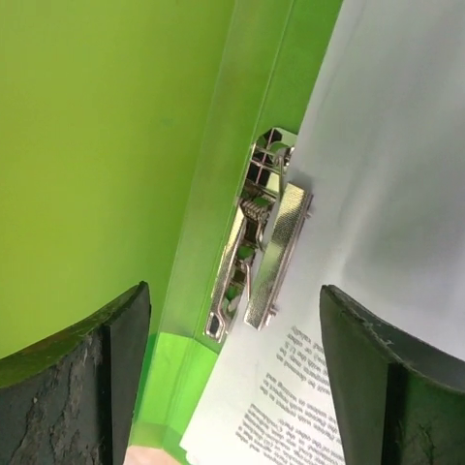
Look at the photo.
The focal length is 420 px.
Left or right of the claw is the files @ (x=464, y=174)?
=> Right, that's it.
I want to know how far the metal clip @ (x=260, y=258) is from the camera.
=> 180 mm from the camera.
